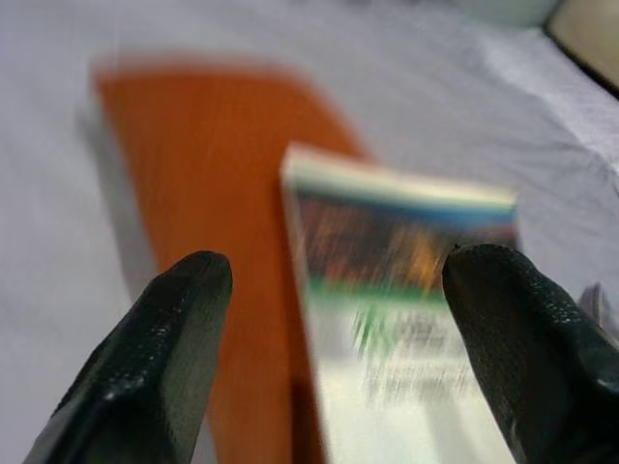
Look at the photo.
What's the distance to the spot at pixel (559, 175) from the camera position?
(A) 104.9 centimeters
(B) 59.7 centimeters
B
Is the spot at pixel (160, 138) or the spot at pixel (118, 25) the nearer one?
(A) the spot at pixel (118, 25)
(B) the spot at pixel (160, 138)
B
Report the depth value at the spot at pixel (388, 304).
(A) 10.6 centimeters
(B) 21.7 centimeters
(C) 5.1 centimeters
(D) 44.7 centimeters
B
